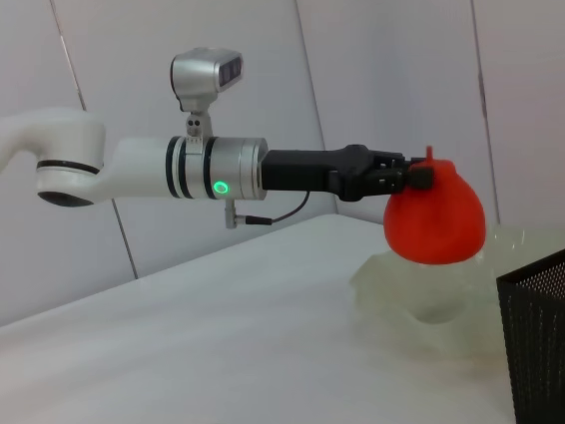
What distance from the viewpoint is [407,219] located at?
477 millimetres

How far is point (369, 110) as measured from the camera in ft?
2.85

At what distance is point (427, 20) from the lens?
707 mm

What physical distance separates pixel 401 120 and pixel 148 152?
0.41 meters

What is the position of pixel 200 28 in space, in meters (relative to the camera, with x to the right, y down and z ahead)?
(-0.122, -0.272, 0.907)

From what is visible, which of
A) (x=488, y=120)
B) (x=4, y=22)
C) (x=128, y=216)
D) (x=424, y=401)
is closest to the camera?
(x=424, y=401)

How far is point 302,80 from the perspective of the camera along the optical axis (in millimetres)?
996

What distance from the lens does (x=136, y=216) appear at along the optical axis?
90.7 centimetres

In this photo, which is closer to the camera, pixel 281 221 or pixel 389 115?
pixel 389 115

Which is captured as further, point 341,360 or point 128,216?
point 128,216

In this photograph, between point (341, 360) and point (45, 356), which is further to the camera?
point (45, 356)

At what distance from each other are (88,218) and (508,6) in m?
0.61

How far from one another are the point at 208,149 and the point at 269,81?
1.633 feet

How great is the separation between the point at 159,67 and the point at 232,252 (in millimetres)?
295

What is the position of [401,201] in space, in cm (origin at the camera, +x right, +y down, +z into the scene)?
(9.5, -0.9, 48.2)

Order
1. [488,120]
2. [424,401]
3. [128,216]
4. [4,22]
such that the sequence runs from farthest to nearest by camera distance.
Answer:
[128,216], [4,22], [488,120], [424,401]

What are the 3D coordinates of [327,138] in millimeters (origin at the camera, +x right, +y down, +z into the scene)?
(76, -123, 1007)

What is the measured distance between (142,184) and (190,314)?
0.26 meters

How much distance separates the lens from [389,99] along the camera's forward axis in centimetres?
81.8

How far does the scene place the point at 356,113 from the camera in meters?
0.90

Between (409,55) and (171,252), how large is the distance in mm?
459

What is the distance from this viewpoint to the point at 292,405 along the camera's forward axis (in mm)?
488

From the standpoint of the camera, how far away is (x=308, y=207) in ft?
3.40
